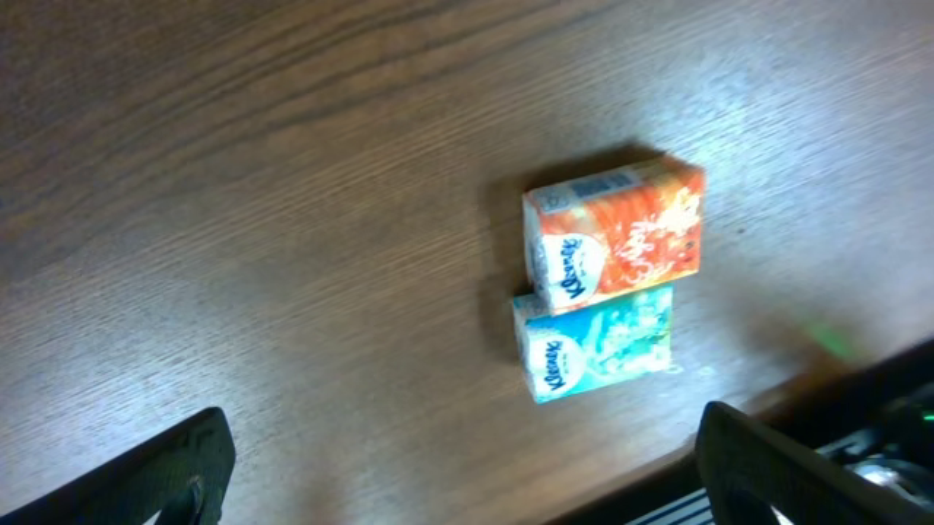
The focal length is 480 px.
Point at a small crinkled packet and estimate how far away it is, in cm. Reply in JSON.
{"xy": [591, 347], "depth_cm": 22.6}
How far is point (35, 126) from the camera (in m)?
0.16
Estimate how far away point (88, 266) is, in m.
0.18
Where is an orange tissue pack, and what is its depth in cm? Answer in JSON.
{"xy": [615, 219], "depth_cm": 19.6}
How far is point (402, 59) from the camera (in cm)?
17.2
